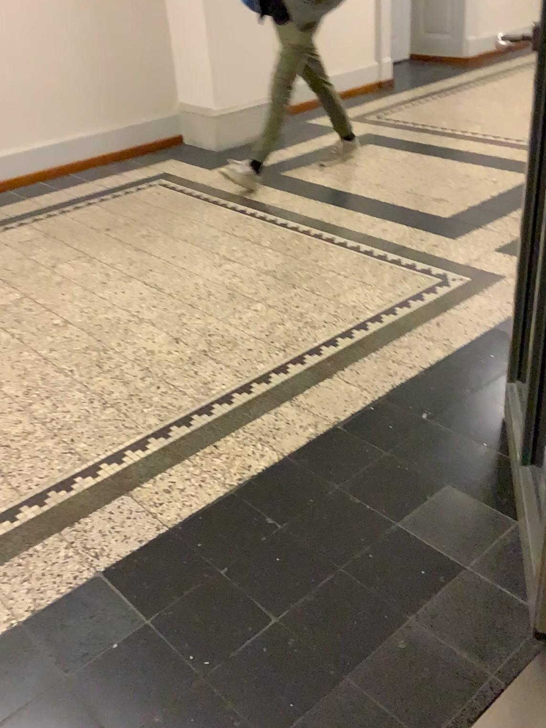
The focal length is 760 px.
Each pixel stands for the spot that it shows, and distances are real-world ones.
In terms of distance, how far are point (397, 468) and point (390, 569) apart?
0.37 metres

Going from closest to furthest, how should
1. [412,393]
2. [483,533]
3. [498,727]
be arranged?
[498,727], [483,533], [412,393]

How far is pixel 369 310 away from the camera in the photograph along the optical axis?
117 inches

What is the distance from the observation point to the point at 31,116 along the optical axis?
4.49 meters

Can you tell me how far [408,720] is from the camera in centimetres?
146

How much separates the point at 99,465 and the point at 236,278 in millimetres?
1316

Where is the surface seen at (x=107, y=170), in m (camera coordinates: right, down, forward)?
(-1.06, -1.23, 4.79)

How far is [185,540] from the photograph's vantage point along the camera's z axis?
1.92 meters

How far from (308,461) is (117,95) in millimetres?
3554

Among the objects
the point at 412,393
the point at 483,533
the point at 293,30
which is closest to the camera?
the point at 483,533

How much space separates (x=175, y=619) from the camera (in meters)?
1.70

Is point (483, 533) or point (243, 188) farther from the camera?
point (243, 188)

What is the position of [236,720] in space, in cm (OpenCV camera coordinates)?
(-7, 67, 149)

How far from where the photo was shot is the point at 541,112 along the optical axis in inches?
66.3

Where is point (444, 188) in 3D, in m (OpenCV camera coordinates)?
(0.94, -0.96, 4.12)

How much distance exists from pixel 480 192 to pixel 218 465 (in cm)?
256

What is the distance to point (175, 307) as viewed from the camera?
310 centimetres

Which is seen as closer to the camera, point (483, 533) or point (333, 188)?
point (483, 533)

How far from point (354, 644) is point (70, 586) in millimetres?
673

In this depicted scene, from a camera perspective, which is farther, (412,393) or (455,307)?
(455,307)

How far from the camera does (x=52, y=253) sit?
3.70 metres

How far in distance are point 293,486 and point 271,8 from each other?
3154mm

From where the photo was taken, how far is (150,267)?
3.47 meters
